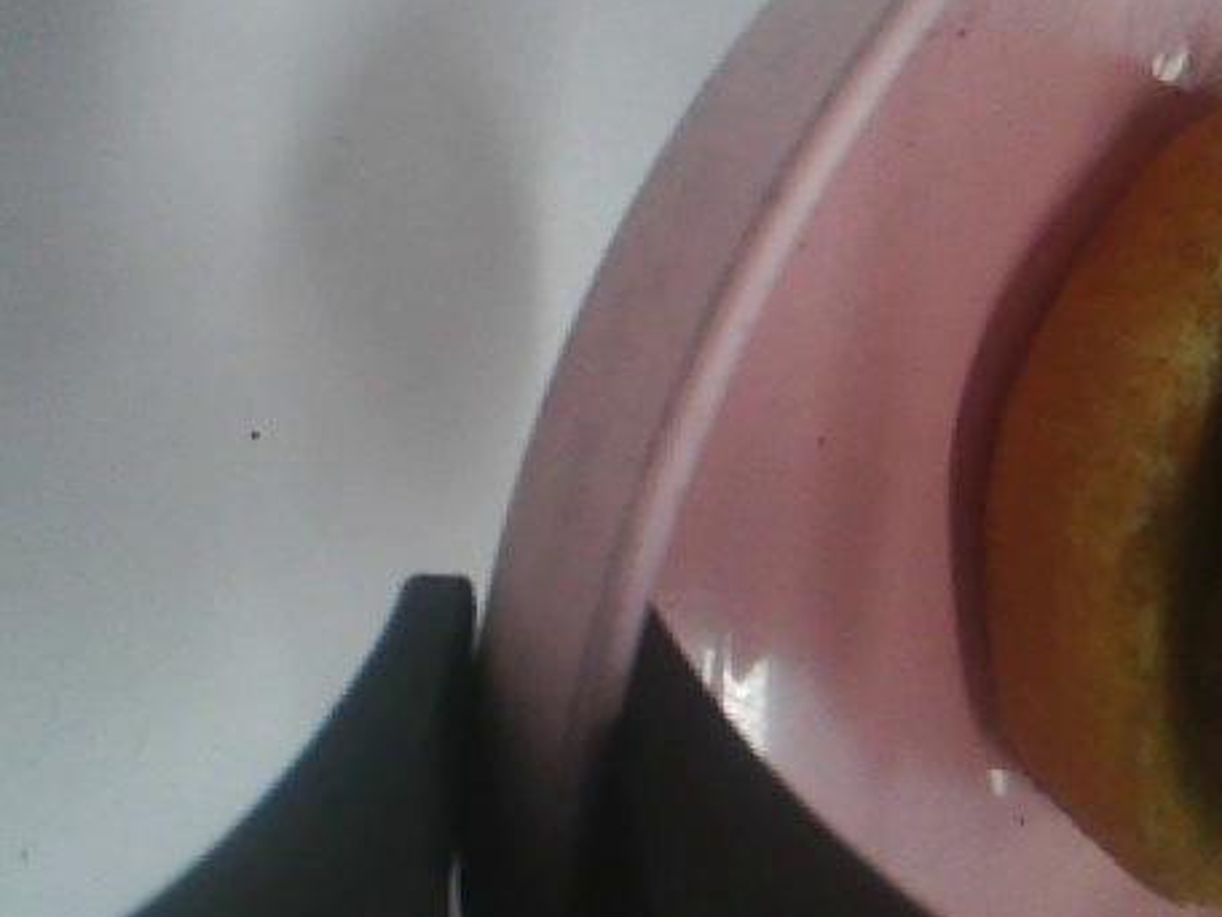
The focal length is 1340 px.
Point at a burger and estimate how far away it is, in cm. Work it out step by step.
Pixel: (1137, 540)
Endpoints: (1176, 140), (1176, 902)
Size in the image = 902 - 140 = 762 px
Actual size ~ 8.3 cm
Distance from the camera = focal length * actual size / size in the image = 1340 * 8.3 / 762 = 14.6 cm
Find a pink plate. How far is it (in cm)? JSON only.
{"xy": [837, 406], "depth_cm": 14.0}
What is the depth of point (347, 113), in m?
0.204
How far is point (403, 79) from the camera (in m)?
0.210
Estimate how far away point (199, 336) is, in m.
0.191
